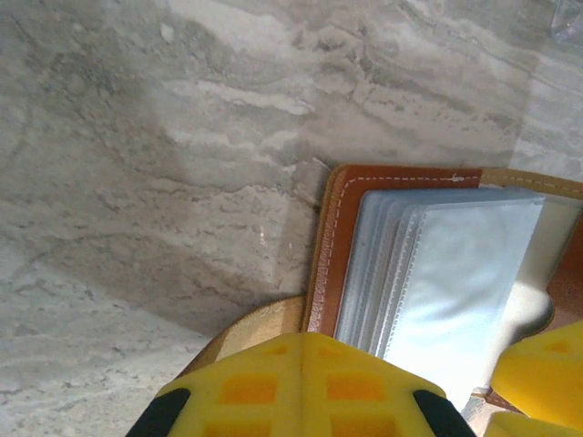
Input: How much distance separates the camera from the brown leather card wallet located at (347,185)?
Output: roughly 9.5 cm
